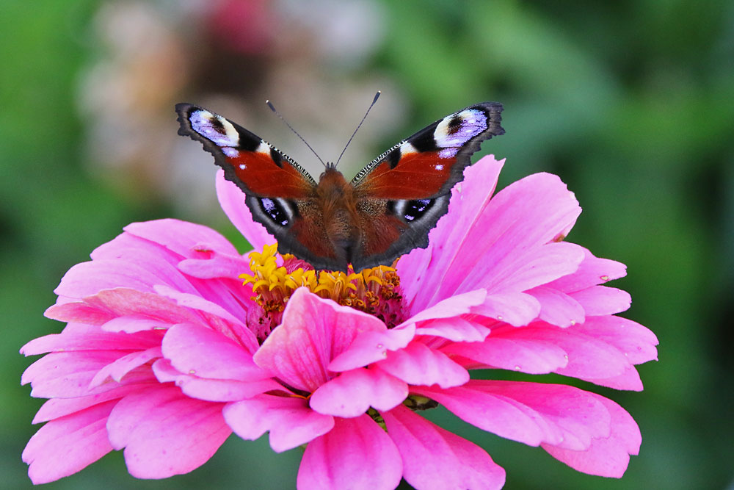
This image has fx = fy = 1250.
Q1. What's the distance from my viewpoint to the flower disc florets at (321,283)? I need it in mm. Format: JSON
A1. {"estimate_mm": 211}

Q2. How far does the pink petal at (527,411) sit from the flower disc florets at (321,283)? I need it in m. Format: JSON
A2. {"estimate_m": 0.050}

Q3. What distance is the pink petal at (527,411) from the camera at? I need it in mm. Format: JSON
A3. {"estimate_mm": 174}

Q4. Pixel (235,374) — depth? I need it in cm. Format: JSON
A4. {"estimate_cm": 17.2}

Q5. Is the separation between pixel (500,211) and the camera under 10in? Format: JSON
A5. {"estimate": true}

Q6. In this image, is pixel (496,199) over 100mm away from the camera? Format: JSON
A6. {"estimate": true}

